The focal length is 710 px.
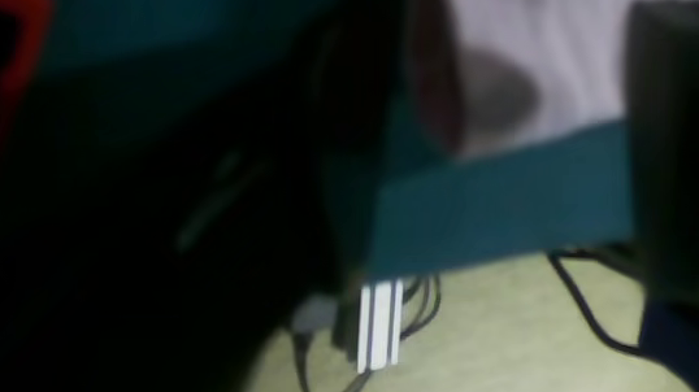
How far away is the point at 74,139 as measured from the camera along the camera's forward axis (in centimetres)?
11.2

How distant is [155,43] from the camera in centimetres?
11.1

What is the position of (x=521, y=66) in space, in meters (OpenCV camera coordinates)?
(0.031, -0.023, 0.125)

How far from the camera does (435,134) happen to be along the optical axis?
127 millimetres

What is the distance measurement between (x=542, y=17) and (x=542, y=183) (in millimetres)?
37

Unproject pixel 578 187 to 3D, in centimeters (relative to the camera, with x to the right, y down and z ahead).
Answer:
(5.0, -0.1, 14.9)

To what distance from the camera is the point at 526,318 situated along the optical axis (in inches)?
44.87

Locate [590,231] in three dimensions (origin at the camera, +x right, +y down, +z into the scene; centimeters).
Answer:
(5.4, 0.9, 15.4)

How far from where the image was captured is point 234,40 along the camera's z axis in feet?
0.375

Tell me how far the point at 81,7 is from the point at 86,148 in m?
0.020

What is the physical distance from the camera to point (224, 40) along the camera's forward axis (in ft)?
0.373

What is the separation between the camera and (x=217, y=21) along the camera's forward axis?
0.113 m

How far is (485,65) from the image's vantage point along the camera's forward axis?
123 millimetres

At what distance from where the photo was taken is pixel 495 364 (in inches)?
45.13
